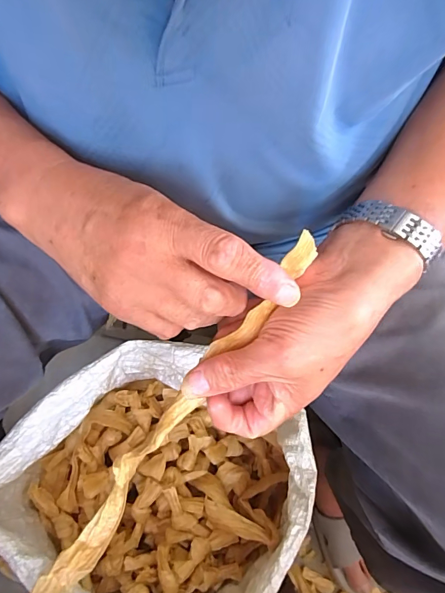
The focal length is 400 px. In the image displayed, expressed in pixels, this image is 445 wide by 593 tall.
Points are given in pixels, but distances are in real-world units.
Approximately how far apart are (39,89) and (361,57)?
18.1 cm

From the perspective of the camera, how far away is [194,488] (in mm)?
466

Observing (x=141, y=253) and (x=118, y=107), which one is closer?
(x=141, y=253)

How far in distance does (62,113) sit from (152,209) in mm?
98

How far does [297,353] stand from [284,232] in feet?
0.43

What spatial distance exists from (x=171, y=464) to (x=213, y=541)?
9.8 cm

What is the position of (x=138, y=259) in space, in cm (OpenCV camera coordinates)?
(-4.6, -1.9, 21.6)

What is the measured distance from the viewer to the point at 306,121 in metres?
0.23

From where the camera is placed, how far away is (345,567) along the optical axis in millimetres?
619

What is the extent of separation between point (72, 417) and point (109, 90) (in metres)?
0.30

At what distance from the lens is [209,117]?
0.23 m

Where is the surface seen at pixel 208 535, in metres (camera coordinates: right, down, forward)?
(-0.017, 0.277, 0.429)

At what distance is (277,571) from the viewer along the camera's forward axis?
1.067 feet

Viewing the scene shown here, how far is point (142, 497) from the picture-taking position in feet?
1.39

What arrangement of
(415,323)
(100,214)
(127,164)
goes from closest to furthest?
(100,214), (127,164), (415,323)

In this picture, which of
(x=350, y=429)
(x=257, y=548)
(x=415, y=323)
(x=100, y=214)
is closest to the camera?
(x=100, y=214)

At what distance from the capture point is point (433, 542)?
28.8cm

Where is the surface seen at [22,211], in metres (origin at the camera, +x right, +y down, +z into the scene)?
(-0.123, -0.051, 0.246)

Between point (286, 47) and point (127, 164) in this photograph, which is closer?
point (286, 47)

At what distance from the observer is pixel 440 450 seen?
0.28 m

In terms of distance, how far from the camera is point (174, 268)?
0.709 ft

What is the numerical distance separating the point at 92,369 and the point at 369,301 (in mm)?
275

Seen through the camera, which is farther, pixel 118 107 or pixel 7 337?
pixel 7 337
